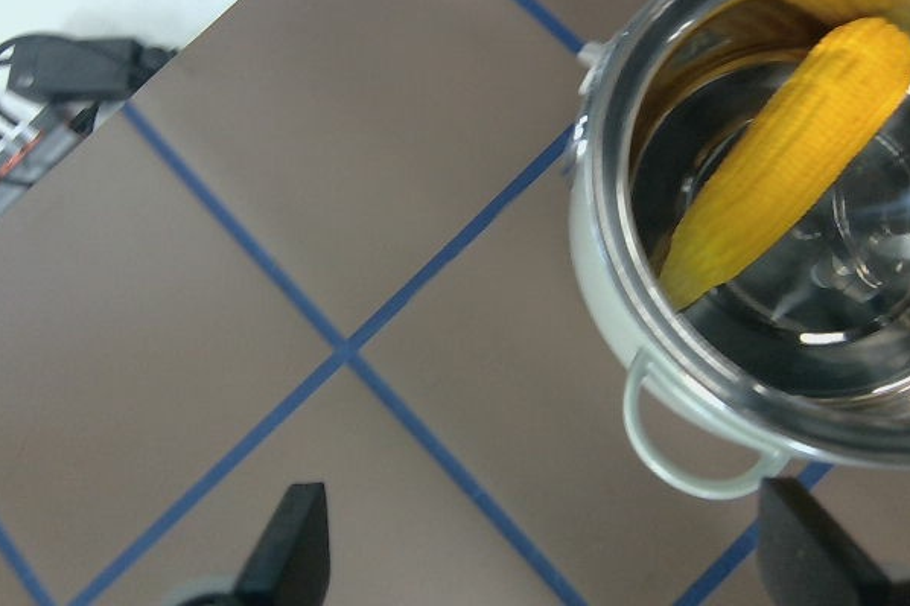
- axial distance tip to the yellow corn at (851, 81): 7 inches
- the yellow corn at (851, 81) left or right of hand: Right
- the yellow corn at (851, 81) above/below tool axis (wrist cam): 5 inches up
